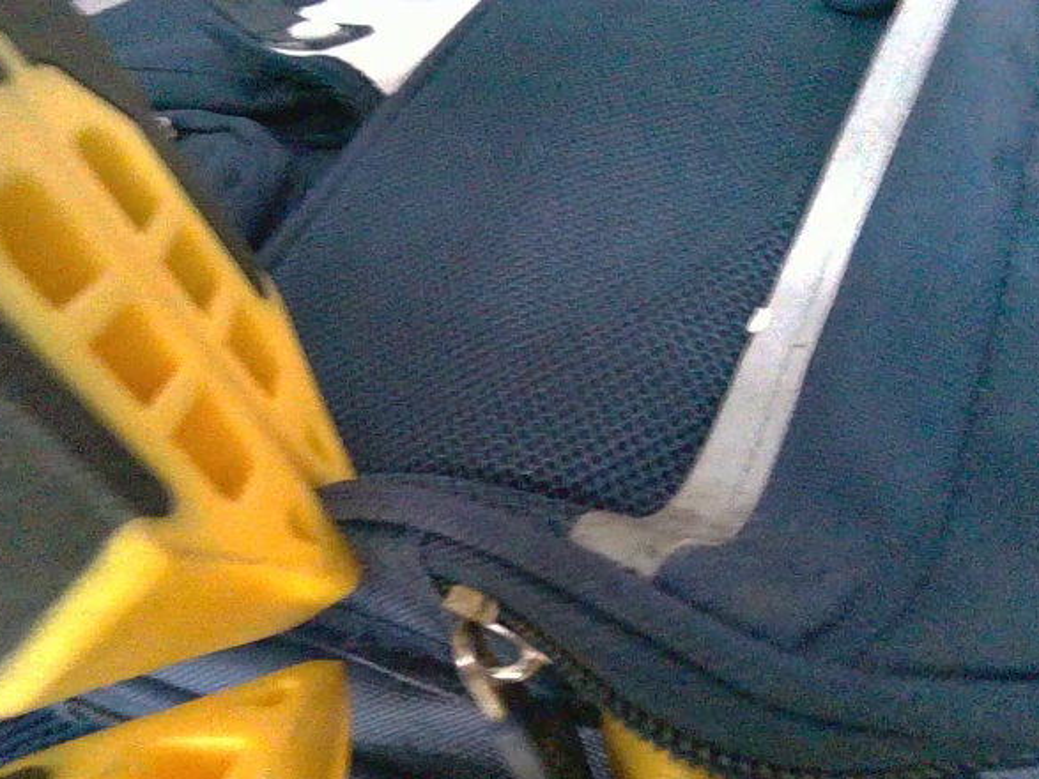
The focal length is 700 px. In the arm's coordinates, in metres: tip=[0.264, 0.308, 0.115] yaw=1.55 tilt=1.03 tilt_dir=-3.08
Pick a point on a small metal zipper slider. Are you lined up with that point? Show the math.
Small metal zipper slider: pixel (537, 739)
Spot straight below the gripper: (488, 695)
Gap right in the image ~ 0.007 m
Gap up in the image ~ -0.007 m
Image right, in the arm's axes = (cos(yaw), sin(yaw)) = (cos(1.55), sin(1.55)) = (0.021, 1.000)
Image up, in the arm's axes = (-sin(yaw), cos(yaw)) = (-1.000, 0.021)
Move = gap right * image right + gap up * image up = 0.007 * (0.021, 1.000) + (-0.007) * (-1.000, 0.021) = (0.007, 0.007) m
Goal = tip + move = (0.264, 0.308) + (0.007, 0.007) = (0.271, 0.315) m
Distance to move = sqrt(0.007**2 + 0.007**2) = 0.010 m
Lined up (within 0.02 m)? 0.010 < 0.02, so yes
